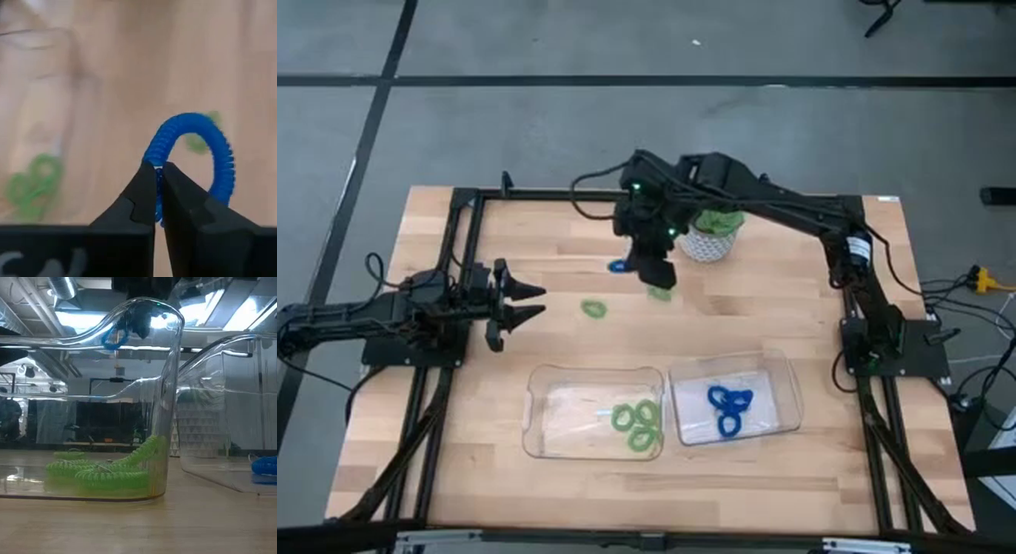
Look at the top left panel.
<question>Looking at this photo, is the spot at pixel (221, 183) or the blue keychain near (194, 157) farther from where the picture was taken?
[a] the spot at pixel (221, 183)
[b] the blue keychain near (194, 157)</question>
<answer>b</answer>
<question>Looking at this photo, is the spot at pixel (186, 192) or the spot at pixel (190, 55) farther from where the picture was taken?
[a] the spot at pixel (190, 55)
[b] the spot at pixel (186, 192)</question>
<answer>a</answer>
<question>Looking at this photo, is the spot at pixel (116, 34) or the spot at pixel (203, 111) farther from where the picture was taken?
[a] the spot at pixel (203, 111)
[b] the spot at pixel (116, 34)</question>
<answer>b</answer>
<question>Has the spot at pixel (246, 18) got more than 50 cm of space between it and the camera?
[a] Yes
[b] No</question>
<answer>b</answer>
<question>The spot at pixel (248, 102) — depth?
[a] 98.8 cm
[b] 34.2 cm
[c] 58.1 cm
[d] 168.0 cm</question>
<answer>b</answer>
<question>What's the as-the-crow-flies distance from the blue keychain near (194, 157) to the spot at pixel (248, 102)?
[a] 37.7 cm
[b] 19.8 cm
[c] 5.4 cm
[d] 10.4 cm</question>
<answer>d</answer>
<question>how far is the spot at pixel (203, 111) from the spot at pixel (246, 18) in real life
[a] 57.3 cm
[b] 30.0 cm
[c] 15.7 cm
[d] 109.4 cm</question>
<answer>c</answer>
